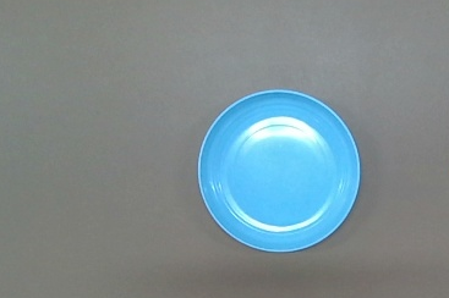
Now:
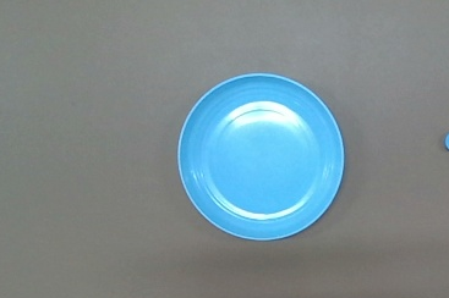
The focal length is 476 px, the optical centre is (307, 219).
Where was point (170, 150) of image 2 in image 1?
[190, 161]
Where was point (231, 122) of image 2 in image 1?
[251, 136]
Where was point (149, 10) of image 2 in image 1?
[177, 25]
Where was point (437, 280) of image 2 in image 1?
[445, 297]
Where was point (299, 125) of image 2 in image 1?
[316, 141]
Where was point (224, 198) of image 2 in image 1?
[241, 210]
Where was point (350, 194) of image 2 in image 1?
[364, 210]
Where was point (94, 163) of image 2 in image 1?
[115, 170]
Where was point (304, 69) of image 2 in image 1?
[323, 87]
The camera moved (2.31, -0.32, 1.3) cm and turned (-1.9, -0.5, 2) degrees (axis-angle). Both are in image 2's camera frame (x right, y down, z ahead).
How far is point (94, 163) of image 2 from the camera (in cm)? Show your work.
In image 1: (115, 170)
Lens distortion: small
Corrected for the turn = (115, 170) rotated by (1.9, 0.5, -2) degrees = (117, 161)
Disparity in x = 117 - 94 = 23 px
Pixels from centre = 117 - 307 = -190 px
Depth = (focal length × move right - pixels from centre × move ahead) / disparity = (476 × 2.31 - (-190) × 1.3) / 23 = (1099.56 - (-247)) / 23 = 1346.56 / 23 = 58.5 cm
